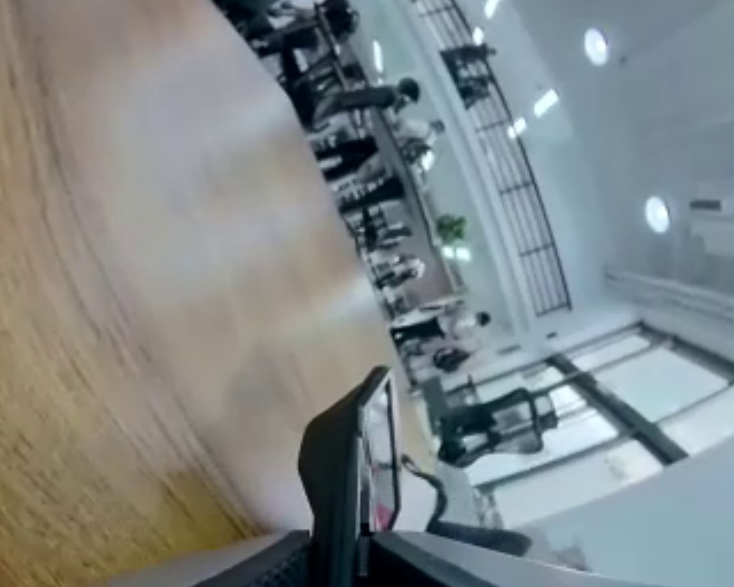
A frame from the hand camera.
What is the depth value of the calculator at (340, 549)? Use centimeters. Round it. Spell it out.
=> eight centimetres
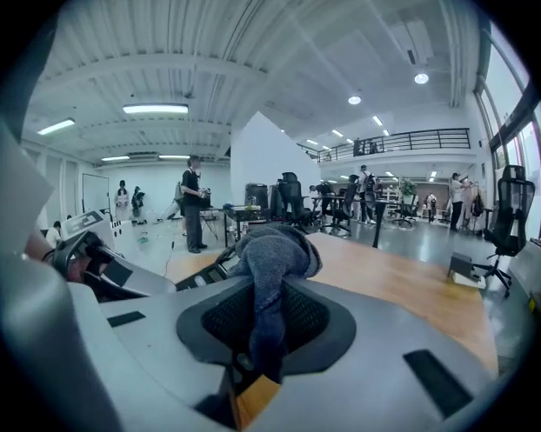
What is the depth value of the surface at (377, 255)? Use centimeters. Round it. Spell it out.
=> fifty-five centimetres
